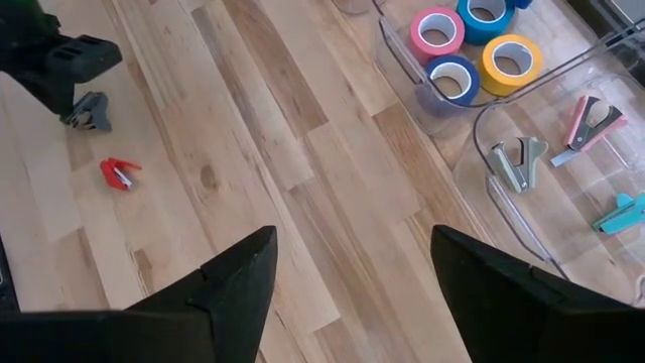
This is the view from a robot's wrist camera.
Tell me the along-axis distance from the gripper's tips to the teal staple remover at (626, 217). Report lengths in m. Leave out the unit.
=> 0.177
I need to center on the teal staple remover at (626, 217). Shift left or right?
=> right
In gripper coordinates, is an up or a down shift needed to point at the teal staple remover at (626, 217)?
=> down
